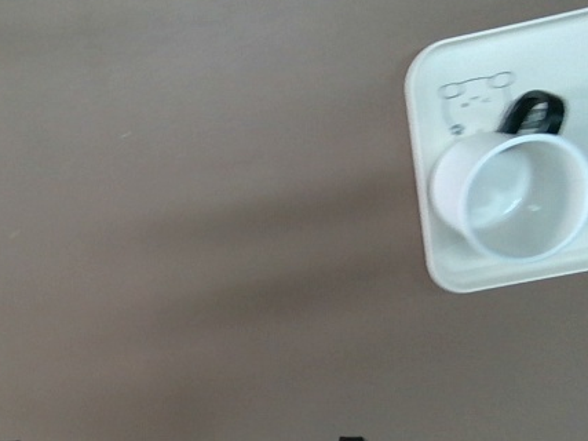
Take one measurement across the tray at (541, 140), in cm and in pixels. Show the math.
Actual size: about 22.0 cm
Edges: (526, 22), (559, 274)
Apparent size = sqrt((559 - 526)^2 + (274 - 22)^2) = 254 px
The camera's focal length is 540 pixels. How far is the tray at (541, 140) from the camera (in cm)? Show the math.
Depth = focal length * actual size / apparent size = 540 * 22.0 / 254 = 46.8 cm
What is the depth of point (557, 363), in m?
0.51
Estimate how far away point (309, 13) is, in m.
0.43
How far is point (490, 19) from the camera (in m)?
0.43
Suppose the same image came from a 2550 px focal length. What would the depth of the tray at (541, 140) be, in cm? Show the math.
Depth = focal length * actual size / apparent size = 2550 * 22.0 / 254 = 220.9 cm
